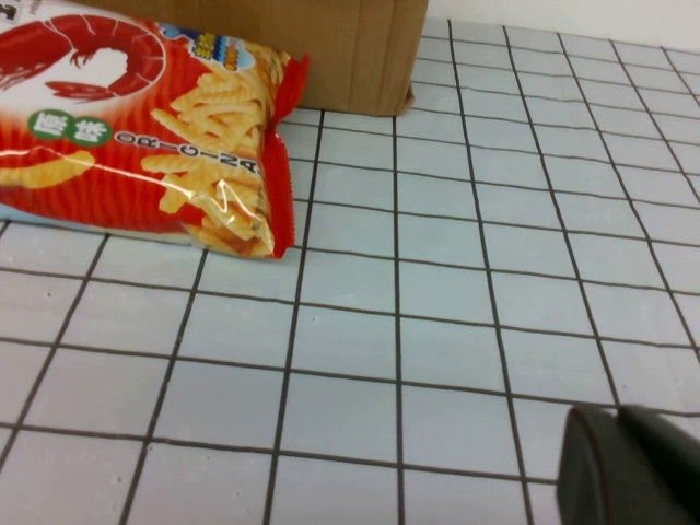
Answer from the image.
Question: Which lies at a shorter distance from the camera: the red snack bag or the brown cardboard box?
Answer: The red snack bag.

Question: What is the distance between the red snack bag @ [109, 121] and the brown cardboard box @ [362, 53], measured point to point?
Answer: 17.3 centimeters.

